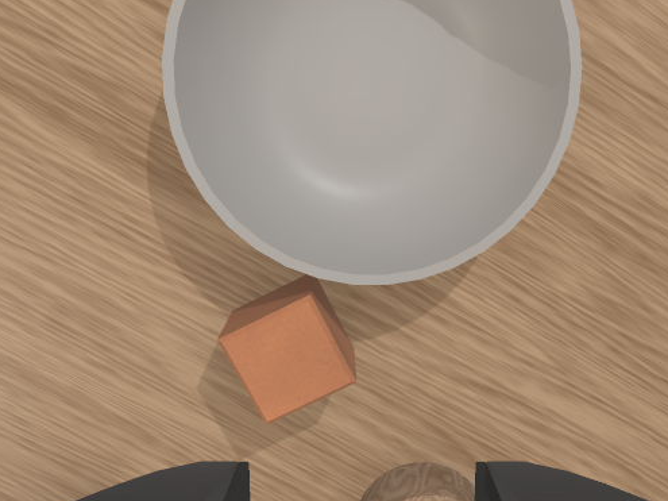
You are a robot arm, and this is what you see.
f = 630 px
The depth of the bowl at 371,92 is 193 mm.
The camera is separated from the spot at pixel 462,332 by 214 mm.
The cube at 289,349 has a depth from the camera of 183 mm.
The camera sees the spot at pixel 437,62 at a depth of 191 mm.
Seen from the camera, the spot at pixel 251,6 lies at a depth of 181 mm.
The distance between the lens and the spot at pixel 16,380 is 218 mm.
The spot at pixel 188,450 is at a depth of 223 mm.
